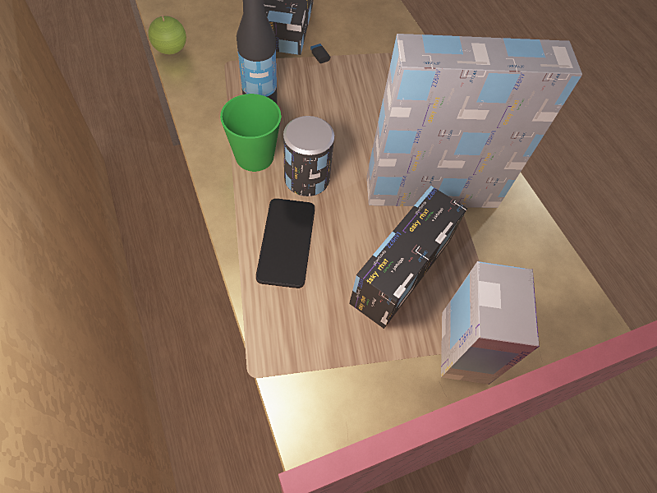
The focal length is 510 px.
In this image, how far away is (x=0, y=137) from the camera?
784mm

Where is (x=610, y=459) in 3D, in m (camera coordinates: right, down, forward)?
(0.800, 0.604, 1.433)

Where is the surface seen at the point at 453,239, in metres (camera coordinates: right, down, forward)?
(0.195, -0.011, 0.786)

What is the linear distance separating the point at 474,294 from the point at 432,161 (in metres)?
0.222

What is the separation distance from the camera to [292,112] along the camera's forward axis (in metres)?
0.896

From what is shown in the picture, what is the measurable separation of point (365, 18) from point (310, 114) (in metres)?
0.295

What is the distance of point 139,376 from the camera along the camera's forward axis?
4.220 ft

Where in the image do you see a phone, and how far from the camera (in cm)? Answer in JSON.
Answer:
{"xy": [286, 243], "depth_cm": 75.3}

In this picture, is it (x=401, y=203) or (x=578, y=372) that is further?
(x=401, y=203)

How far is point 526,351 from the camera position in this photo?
55.5cm

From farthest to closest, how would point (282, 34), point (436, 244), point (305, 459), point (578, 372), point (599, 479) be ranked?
point (599, 479)
point (282, 34)
point (436, 244)
point (305, 459)
point (578, 372)

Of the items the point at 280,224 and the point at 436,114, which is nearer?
the point at 436,114

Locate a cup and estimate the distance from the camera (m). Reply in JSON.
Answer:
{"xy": [251, 123], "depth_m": 0.822}

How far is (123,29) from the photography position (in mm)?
2182

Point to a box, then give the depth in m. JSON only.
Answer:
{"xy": [489, 324], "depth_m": 0.547}

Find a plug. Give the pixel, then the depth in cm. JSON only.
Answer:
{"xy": [319, 53], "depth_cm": 95.6}

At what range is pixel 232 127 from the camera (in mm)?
800

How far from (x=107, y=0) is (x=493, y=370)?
7.848 ft

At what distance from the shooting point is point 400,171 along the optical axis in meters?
0.732

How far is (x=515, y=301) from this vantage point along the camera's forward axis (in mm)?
563

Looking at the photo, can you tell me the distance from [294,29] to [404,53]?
0.415 m
